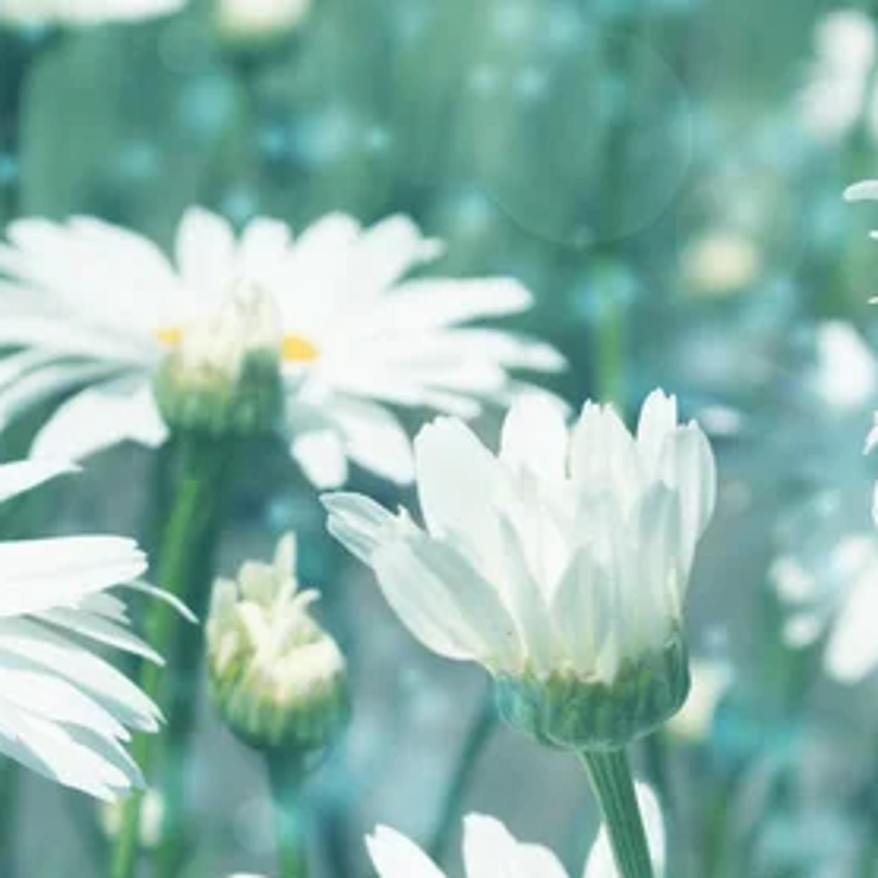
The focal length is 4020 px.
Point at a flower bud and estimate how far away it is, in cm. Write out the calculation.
Position in the image: (273, 658)
Edge pixels: (251, 563), (301, 753)
Apparent size = sqrt((301 - 251)^2 + (753 - 563)^2) = 196 px
Real size: about 2.0 cm
Depth = focal length * real size / apparent size = 4020 * 2.0 / 196 = 41.0 cm
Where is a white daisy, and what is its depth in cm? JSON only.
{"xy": [150, 304], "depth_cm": 48.5}
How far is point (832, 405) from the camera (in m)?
0.53
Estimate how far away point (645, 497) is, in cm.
32.1
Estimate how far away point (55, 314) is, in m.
0.47
